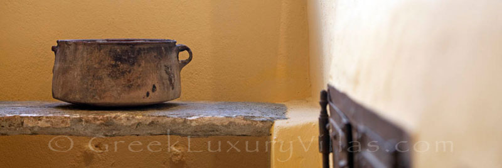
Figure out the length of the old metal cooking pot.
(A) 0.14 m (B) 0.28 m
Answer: (B)
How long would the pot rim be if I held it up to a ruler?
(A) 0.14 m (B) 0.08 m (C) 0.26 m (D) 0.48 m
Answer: (C)
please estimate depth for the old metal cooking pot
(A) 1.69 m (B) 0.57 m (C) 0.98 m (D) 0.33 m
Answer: (A)
